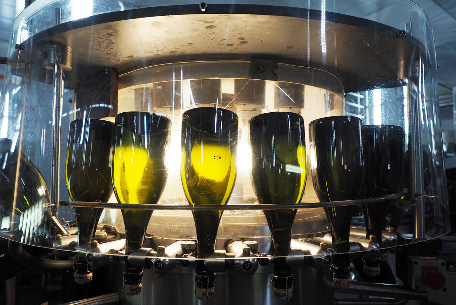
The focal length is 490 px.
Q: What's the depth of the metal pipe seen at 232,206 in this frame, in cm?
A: about 73.6 cm
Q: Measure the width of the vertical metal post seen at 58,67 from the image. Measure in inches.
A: about 0.6 in
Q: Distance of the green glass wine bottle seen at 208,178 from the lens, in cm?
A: about 79.7 cm
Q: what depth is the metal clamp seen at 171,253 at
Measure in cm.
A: about 79.1 cm
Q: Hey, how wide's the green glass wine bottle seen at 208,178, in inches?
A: about 3.4 in
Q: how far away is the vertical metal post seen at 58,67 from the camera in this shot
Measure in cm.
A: about 88.9 cm
